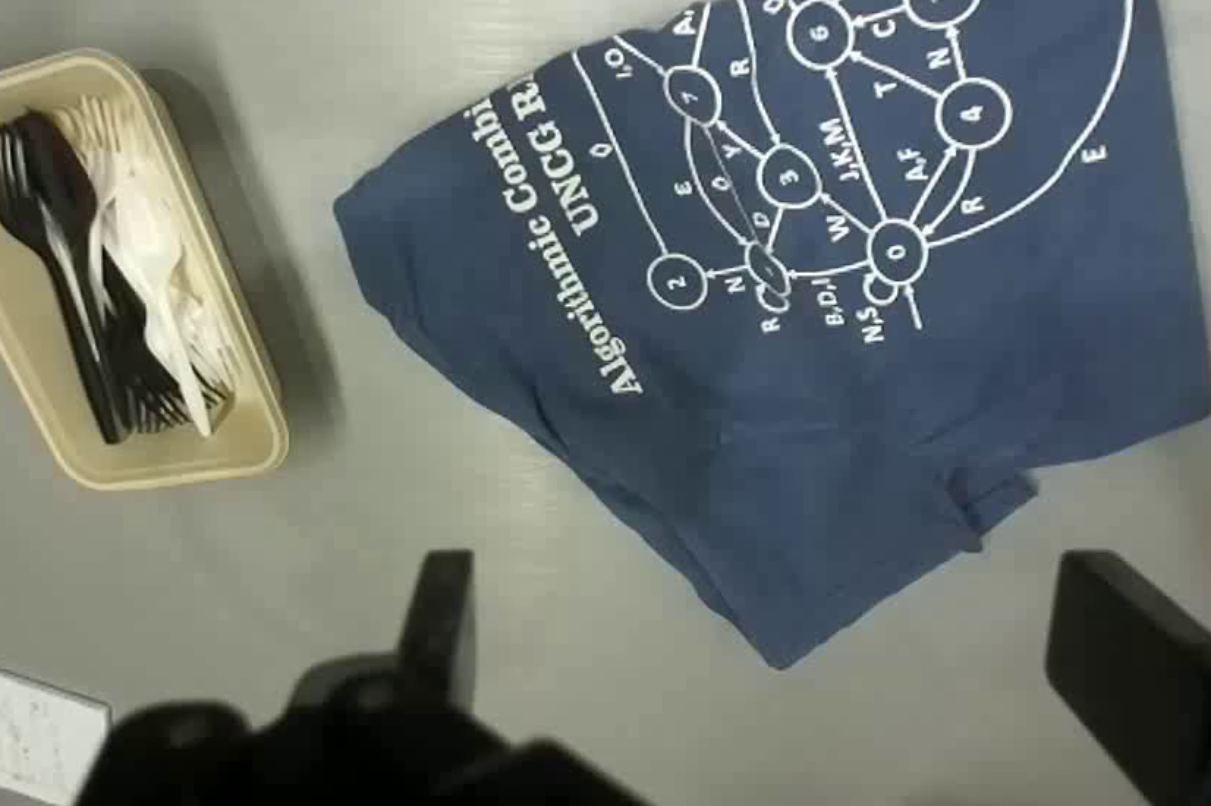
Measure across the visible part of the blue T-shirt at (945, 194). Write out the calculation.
True size: about 31.0 cm
Edges: (539, 439), (1165, 63)
Apparent size = sqrt((1165 - 539)^2 + (439 - 63)^2) = 730 px
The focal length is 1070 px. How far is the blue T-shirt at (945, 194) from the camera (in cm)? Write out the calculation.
Depth = focal length * true size / apparent size = 1070 * 31.0 / 730 = 45.4 cm
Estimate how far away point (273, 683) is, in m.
0.725
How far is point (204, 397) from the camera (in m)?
0.591
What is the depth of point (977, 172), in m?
0.435
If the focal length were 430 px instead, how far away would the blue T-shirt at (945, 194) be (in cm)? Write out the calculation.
Depth = focal length * true size / apparent size = 430 * 31.0 / 730 = 18.3 cm
